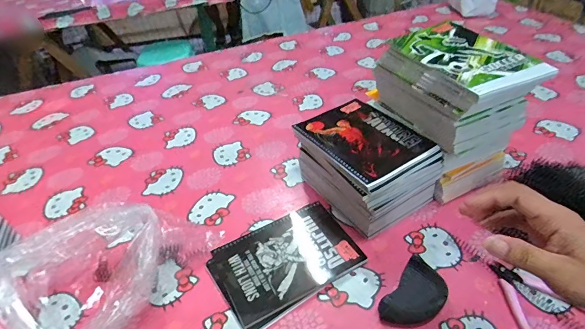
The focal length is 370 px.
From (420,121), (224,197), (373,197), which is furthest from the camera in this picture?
(224,197)

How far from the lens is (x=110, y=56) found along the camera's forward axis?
2571mm

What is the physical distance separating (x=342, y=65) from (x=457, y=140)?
2.074ft

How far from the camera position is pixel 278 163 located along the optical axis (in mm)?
762

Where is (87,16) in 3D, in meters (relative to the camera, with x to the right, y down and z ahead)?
(-0.991, -0.720, 1.914)

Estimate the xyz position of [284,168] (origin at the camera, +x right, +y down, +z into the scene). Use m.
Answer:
(-0.013, 0.009, 0.740)

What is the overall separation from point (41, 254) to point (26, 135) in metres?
0.600

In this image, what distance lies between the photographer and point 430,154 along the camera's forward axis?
1.815 feet

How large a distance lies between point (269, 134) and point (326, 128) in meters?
0.239

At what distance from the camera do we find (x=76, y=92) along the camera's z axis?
3.662 ft

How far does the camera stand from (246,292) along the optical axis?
20.40 inches

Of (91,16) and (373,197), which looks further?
(91,16)

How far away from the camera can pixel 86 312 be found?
0.536m

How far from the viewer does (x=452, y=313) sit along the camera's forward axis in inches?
18.26

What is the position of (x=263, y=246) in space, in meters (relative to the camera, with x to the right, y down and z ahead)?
(-0.044, 0.129, 0.579)

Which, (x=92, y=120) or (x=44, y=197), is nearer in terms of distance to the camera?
(x=44, y=197)

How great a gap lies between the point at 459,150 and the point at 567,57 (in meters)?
0.798

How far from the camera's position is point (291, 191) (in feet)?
2.251

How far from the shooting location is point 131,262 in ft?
1.560

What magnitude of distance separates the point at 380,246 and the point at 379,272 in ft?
0.151

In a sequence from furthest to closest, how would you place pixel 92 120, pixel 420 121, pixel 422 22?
pixel 422 22 → pixel 92 120 → pixel 420 121

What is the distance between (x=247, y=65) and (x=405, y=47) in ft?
2.268
